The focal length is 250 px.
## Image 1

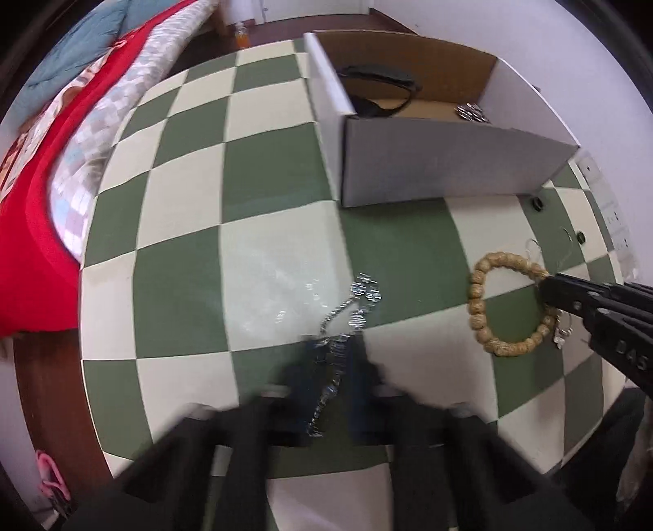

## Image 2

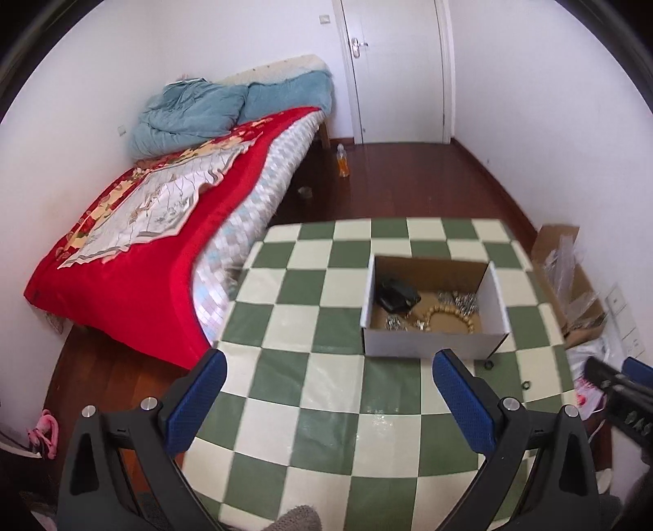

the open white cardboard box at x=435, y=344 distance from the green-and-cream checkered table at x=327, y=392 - 14.9cm
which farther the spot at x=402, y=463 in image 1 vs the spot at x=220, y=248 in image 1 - the spot at x=220, y=248 in image 1
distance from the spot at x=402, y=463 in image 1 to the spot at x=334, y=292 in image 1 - 9.9cm
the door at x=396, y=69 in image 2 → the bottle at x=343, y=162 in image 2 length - 110.3cm
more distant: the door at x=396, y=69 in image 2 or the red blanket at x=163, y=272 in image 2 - the door
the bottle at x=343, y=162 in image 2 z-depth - 160.4cm
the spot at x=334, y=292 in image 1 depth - 13.9cm
